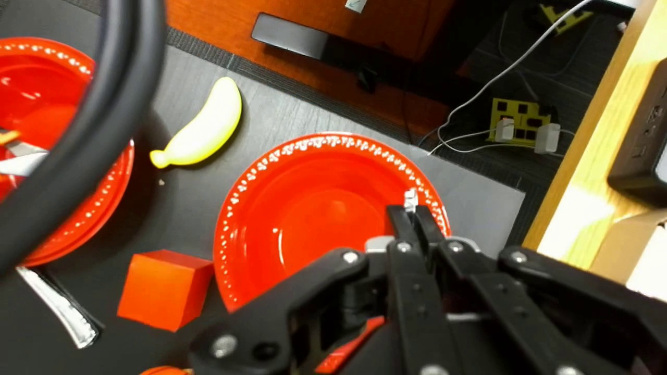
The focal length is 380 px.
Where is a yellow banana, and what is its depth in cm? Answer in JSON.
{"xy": [208, 127], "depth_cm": 31.9}
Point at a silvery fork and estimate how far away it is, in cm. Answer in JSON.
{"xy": [65, 313], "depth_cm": 32.7}
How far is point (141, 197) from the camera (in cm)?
33.9
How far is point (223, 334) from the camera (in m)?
0.09
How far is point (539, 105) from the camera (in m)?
1.11
